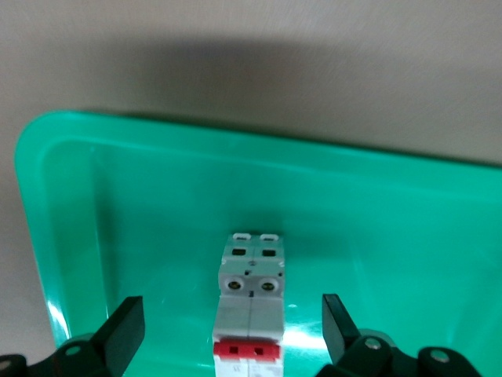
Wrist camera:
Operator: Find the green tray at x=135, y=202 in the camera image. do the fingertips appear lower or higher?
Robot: The fingertips are lower in the camera image.
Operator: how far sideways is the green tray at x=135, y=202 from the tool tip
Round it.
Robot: Estimate: 6 cm to the left.
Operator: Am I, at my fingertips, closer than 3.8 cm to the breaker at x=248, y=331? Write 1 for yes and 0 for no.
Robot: 1
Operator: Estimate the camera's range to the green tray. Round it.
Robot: 19 cm or so.
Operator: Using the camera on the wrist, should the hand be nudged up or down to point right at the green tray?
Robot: Up, in the camera frame.
